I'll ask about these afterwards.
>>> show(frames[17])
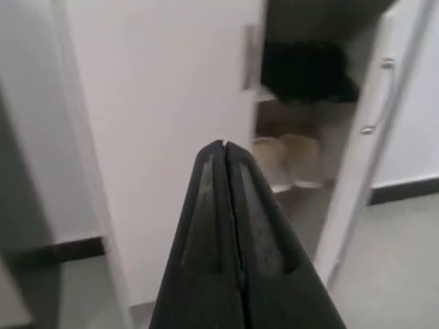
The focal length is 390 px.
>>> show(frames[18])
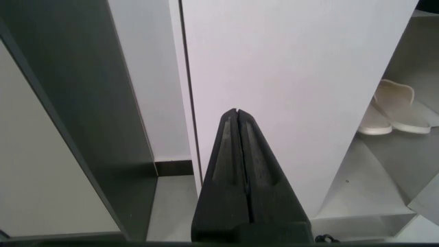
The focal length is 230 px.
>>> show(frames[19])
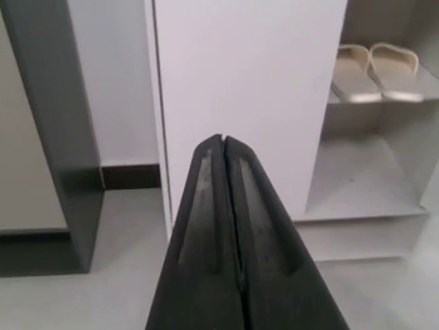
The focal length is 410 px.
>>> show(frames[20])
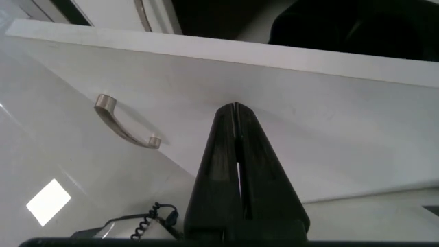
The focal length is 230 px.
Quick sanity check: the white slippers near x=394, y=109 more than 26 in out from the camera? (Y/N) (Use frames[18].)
N
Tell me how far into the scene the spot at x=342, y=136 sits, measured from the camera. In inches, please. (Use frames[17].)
30 in
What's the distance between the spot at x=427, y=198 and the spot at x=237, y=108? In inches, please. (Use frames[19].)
15 in
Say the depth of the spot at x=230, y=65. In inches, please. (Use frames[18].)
10 in
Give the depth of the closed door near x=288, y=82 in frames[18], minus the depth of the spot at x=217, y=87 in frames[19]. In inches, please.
-12 in
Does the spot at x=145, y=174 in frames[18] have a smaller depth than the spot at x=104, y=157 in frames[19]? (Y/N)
Y
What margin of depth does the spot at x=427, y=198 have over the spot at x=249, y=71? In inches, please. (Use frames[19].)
7 in
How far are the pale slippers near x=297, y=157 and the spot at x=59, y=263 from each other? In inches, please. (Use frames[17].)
25 in
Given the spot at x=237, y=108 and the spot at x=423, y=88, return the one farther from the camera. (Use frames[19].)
the spot at x=423, y=88
